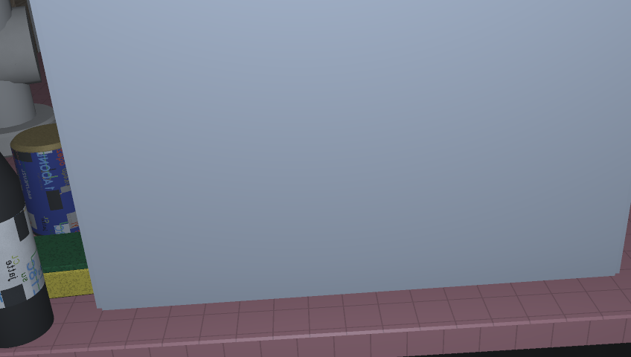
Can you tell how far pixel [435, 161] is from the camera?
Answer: 58.6 cm
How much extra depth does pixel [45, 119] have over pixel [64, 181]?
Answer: 28.0 cm
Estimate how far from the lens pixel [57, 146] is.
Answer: 71.1 cm
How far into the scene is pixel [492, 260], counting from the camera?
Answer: 63.1 cm
